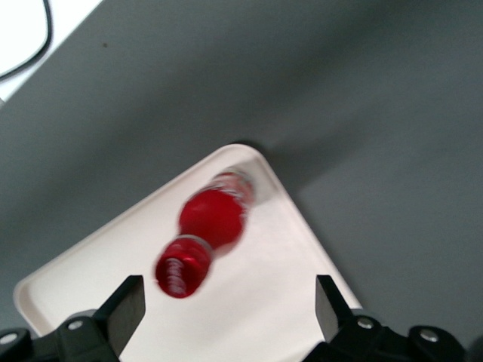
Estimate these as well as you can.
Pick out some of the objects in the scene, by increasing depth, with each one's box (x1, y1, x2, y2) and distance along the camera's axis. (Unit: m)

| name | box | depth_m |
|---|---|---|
| red plastic bottle | [155, 168, 254, 298] | 0.198 |
| white tray | [14, 145, 360, 362] | 0.339 |

